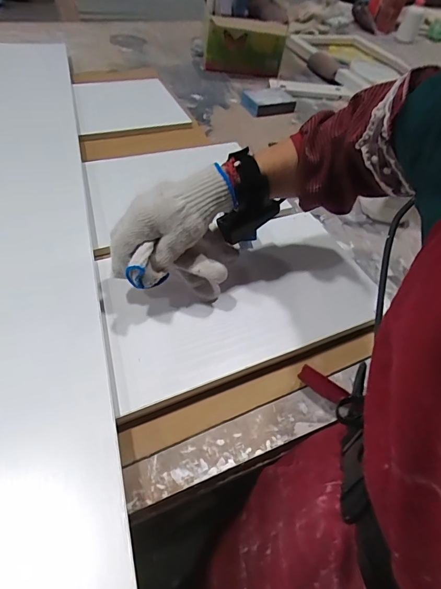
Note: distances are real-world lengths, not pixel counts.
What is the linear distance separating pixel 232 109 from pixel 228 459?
728 millimetres

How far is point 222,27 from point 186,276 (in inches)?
29.27

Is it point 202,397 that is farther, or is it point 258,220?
point 258,220

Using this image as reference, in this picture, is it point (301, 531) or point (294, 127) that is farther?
point (294, 127)

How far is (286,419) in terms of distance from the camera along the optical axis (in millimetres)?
402

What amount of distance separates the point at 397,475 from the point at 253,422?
218 millimetres

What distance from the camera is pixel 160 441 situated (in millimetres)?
370

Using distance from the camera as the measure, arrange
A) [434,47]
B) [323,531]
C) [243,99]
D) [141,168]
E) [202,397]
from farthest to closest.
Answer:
[434,47]
[243,99]
[141,168]
[202,397]
[323,531]

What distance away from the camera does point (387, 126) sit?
0.33 meters

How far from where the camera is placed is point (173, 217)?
371 millimetres

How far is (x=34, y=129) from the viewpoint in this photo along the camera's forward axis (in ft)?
3.39

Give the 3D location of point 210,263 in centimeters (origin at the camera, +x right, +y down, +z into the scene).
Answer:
(-1.1, -3.3, 40.9)

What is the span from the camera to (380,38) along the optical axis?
49.24 inches

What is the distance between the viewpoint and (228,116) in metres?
0.81

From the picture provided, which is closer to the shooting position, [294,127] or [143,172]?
[143,172]

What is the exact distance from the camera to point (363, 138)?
35.2 centimetres

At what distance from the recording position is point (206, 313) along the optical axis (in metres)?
0.44

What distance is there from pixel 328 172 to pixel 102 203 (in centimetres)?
45.7

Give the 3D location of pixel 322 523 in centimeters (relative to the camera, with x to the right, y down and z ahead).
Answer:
(7.3, 16.5, 28.3)

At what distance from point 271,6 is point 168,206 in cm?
87.6

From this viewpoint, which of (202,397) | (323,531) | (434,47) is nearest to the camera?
(323,531)

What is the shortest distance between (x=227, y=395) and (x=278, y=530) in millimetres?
128

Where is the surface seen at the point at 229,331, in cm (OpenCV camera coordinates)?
(1.0, 4.1, 44.1)
